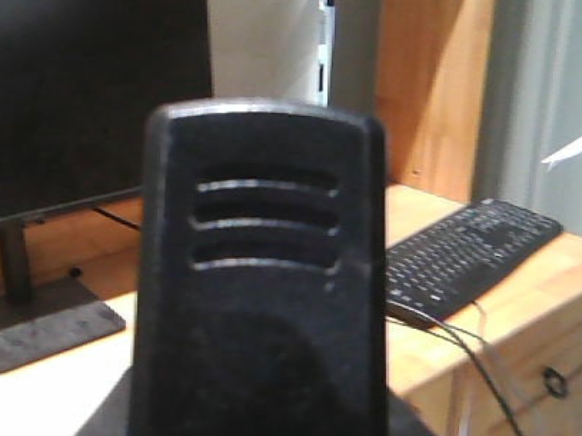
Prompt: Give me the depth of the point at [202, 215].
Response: The distance between the lens and the point at [202, 215] is 8.5cm.

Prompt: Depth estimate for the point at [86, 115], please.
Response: The camera's distance to the point at [86, 115] comes out to 81.9cm.

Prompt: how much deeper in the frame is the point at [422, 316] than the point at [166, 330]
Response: With the point at [166, 330] set to zero depth, the point at [422, 316] sits at 78.2cm.

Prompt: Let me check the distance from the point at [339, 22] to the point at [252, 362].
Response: Between the point at [339, 22] and the point at [252, 362], the distance is 174.8cm.

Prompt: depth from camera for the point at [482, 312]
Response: Relative to the camera, the point at [482, 312] sits at a depth of 91.3cm.

